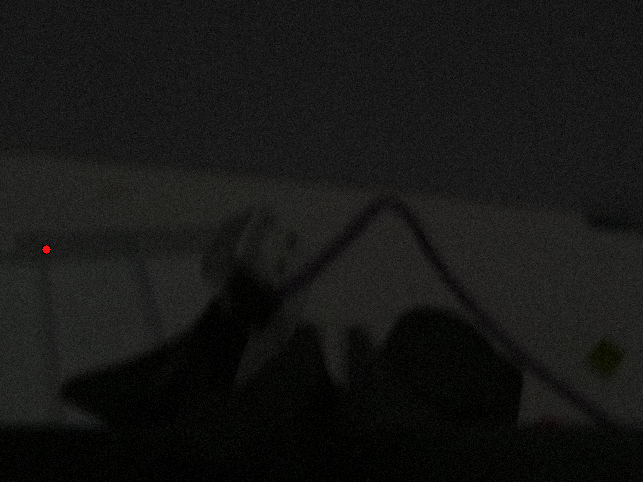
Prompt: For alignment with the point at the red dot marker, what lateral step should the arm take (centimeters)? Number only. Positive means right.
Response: -26.9

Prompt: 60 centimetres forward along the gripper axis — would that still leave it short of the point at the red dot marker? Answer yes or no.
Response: no

